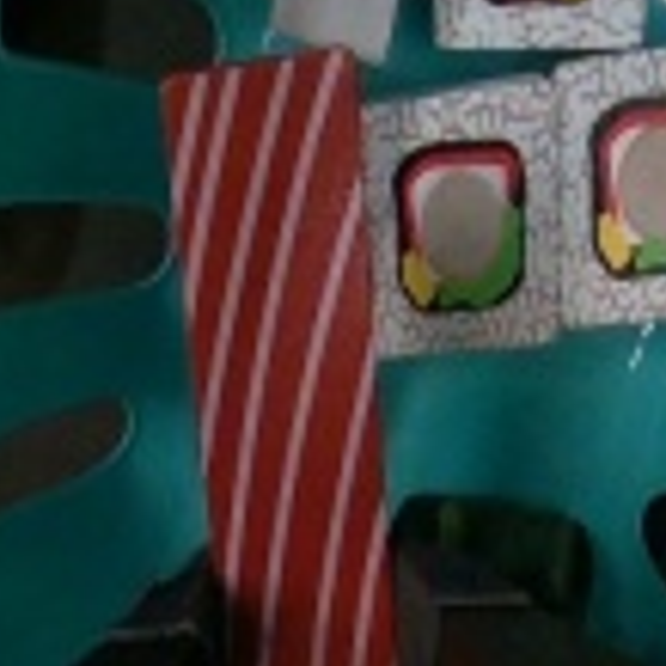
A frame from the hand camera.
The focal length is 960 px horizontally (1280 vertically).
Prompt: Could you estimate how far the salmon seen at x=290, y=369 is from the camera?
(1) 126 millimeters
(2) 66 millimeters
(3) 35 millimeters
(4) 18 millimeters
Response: 1

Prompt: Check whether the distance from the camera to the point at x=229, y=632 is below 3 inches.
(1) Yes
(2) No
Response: 2

